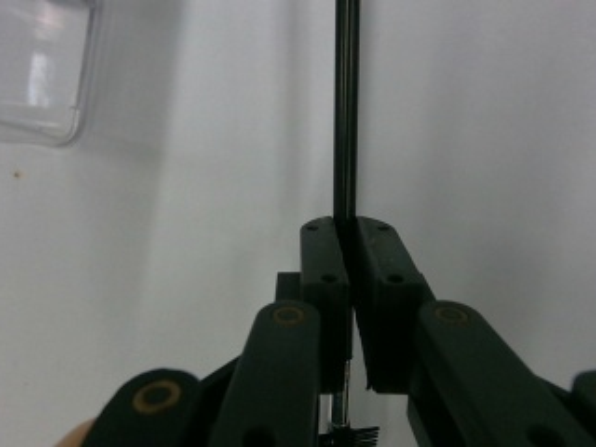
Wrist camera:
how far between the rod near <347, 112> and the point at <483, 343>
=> 2.2 in
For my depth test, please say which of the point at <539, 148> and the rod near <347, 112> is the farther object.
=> the point at <539, 148>
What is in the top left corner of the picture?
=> Part of a clear plastic container
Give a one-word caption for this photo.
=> Gripping
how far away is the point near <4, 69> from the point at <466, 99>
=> 5.5 in
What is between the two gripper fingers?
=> A thin black rod is between the two gripper fingers.
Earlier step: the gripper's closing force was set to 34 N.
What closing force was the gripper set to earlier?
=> The gripper's closing force was set to 34 N.
